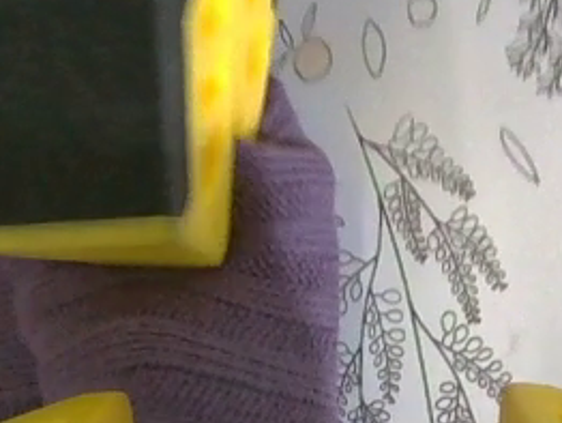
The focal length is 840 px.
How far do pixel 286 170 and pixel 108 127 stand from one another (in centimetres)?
4.3

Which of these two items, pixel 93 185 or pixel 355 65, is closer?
pixel 93 185

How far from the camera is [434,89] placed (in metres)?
0.15

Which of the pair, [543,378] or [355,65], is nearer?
[543,378]

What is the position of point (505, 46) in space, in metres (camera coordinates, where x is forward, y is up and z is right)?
(0.143, 0.029, 0.039)

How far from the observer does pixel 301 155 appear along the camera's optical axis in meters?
0.13

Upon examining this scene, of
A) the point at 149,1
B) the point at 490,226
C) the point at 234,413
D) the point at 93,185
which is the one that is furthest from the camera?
the point at 490,226

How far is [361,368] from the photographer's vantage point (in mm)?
142

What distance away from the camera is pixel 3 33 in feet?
0.26

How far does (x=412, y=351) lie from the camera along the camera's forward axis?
139mm

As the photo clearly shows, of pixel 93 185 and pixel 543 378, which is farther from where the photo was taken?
pixel 543 378

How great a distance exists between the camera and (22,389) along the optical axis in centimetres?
15.3

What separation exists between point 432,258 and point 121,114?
0.07 m

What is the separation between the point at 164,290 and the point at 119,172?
0.03 m

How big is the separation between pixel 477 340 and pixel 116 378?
57 millimetres

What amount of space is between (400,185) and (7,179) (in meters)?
0.07

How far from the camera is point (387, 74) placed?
0.15 meters

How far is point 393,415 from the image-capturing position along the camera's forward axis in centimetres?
13.8

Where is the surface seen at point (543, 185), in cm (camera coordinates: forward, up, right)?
(13.5, 0.4, 4.3)

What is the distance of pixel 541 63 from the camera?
0.457 ft

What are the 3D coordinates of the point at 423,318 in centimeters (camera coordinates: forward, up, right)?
(13.9, -1.7, 2.3)

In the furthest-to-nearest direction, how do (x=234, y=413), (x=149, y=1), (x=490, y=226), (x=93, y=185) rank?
(x=490, y=226), (x=234, y=413), (x=93, y=185), (x=149, y=1)

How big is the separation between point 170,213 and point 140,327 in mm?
27
